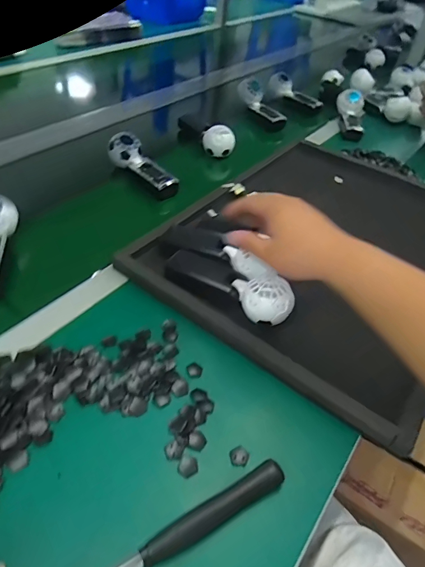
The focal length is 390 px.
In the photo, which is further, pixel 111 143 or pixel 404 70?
pixel 404 70

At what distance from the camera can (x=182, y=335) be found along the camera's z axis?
490 mm

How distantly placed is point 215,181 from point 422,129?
55.6cm

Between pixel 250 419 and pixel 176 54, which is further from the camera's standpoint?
pixel 176 54

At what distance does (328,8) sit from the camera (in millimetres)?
1888

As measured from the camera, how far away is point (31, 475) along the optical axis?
362 mm

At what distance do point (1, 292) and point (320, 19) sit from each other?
1969 mm

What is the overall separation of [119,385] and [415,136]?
0.957m

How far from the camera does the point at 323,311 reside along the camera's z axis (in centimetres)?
52.7

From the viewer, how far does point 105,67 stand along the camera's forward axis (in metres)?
1.740

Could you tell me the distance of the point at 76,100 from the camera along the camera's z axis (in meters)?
1.757

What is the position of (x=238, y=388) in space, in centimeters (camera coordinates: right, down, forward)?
(2.9, 12.0, 44.8)

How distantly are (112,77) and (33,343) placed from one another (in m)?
1.663

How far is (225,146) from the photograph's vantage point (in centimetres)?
80.1

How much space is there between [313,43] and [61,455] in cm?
212.5

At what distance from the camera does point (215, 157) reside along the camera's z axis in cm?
81.5

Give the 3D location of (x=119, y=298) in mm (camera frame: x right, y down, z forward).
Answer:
(-124, 21, 525)

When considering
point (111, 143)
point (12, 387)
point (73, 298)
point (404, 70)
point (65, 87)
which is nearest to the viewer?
point (12, 387)

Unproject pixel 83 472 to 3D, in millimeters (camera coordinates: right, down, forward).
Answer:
(-122, 179, 372)

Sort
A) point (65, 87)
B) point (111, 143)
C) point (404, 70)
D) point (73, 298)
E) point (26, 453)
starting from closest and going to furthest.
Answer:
1. point (26, 453)
2. point (73, 298)
3. point (111, 143)
4. point (404, 70)
5. point (65, 87)

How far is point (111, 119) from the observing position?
1.823m

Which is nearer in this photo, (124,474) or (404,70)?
(124,474)

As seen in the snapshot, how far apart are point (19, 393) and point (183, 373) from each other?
0.172 meters
